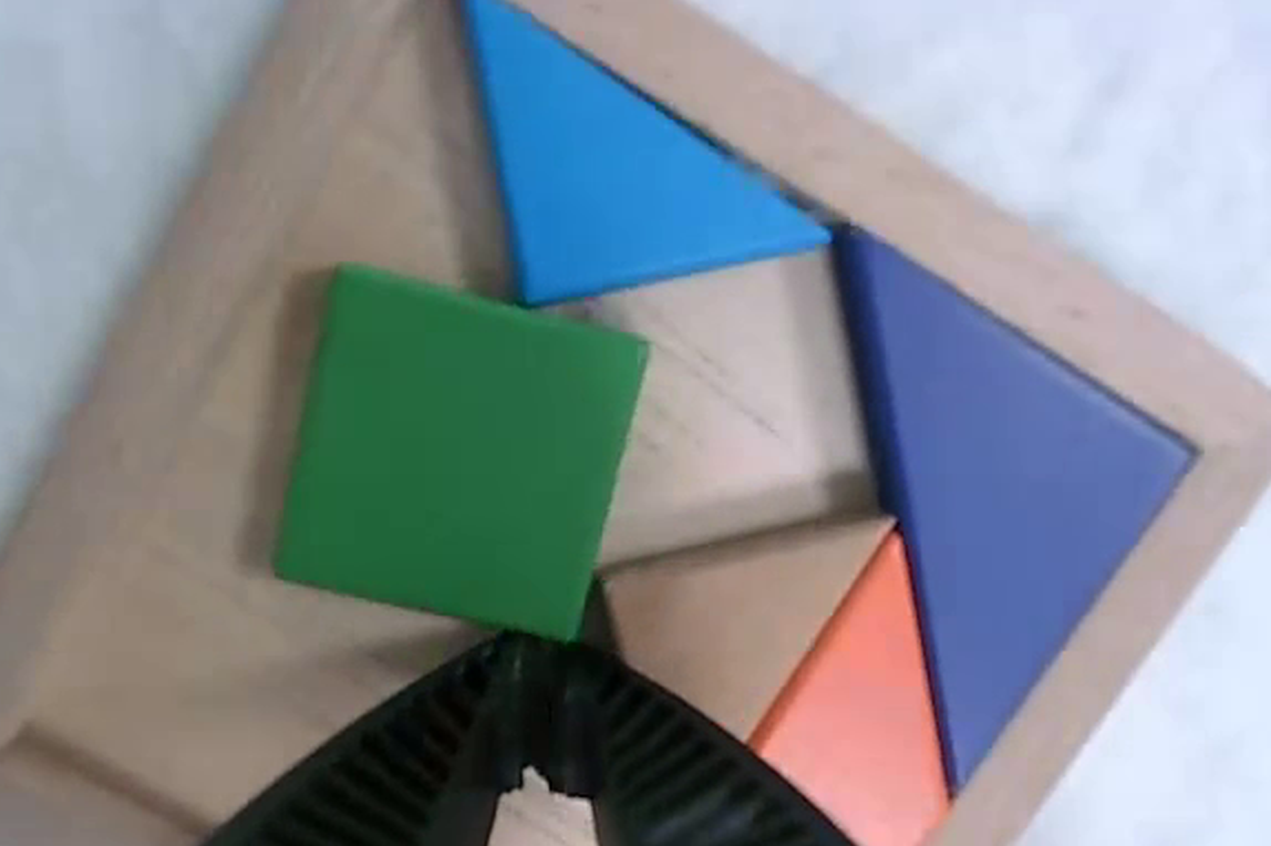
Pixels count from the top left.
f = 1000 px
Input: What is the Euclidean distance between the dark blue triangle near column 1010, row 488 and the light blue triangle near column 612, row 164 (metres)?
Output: 0.059 m
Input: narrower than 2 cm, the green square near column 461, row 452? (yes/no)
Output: no
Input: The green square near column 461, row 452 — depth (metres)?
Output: 0.116 m
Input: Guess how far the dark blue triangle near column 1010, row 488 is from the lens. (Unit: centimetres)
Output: 11.7 cm
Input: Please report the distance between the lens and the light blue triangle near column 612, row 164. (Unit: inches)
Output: 4.5 in
